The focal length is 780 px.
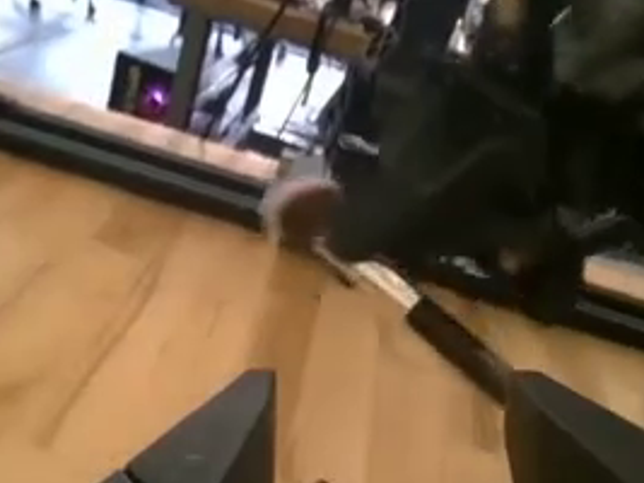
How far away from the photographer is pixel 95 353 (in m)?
0.446

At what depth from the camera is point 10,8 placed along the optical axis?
168.15 inches

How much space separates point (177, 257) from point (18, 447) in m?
0.237

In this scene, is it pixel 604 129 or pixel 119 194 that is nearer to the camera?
pixel 604 129

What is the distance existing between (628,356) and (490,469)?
0.256m

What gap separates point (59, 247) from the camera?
0.546 metres

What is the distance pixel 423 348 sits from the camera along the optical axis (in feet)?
1.850

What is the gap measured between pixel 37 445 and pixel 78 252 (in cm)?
20.3

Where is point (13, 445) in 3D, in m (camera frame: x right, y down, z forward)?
(-0.145, 0.096, 0.363)

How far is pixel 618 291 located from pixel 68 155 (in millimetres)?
510

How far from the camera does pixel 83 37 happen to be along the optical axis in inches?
164.14

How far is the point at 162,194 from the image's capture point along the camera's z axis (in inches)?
26.20

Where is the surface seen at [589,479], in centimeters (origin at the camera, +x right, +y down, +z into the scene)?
(2.7, 2.4, 7.9)

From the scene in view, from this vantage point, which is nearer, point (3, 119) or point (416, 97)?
point (416, 97)

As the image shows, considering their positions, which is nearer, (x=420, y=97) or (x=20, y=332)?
(x=420, y=97)

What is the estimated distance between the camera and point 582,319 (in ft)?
2.191

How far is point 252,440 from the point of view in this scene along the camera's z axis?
0.083 m

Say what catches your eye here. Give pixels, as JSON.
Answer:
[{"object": "brush", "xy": [396, 288]}]
